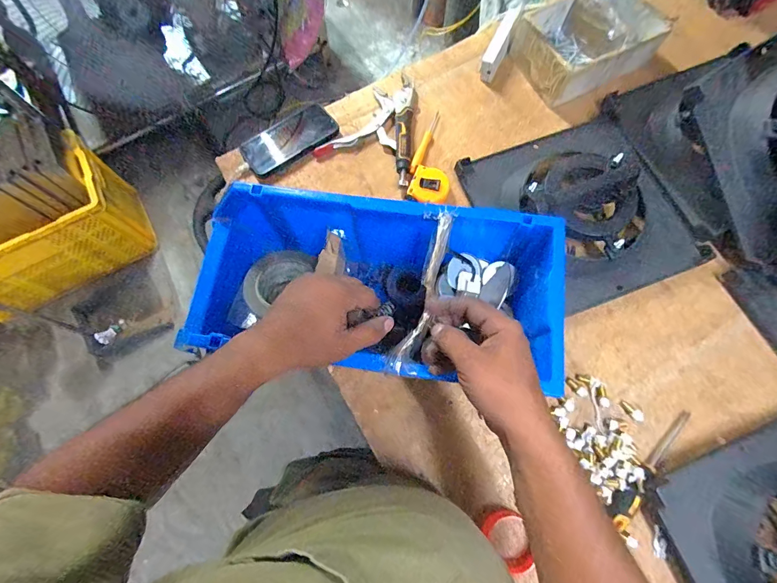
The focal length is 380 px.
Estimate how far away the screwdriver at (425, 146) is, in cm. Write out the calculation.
Edges: (438, 111), (413, 173)
True size across the view ~ 11.8 cm
Apparent size = sqrt((438 - 413)**2 + (173 - 111)**2) = 67 px
Distance = focal length * true size / apparent size = 380 * 11.8 / 67 = 66.9 cm
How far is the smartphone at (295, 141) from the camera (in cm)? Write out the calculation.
Edges: (247, 164), (330, 115)
True size across the view ~ 17.0 cm
Apparent size = sqrt((330 - 247)**2 + (164 - 115)**2) = 96 px
Distance = focal length * true size / apparent size = 380 * 17.0 / 96 = 67.3 cm
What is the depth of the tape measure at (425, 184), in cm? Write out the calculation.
Edges: (407, 190), (449, 190)
True size across the view ~ 7.1 cm
Apparent size = 449 - 407 = 42 px
Distance = focal length * true size / apparent size = 380 * 7.1 / 42 = 64.2 cm
